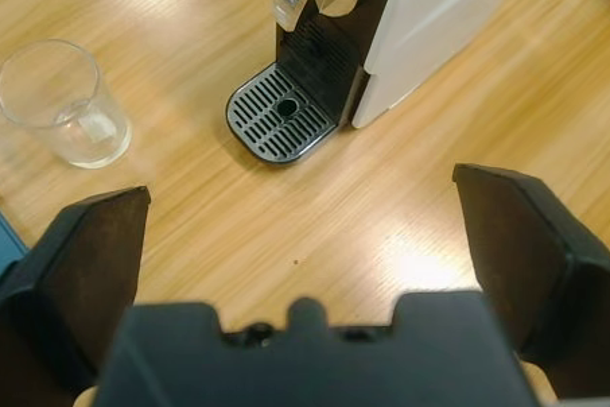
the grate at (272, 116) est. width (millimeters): 85
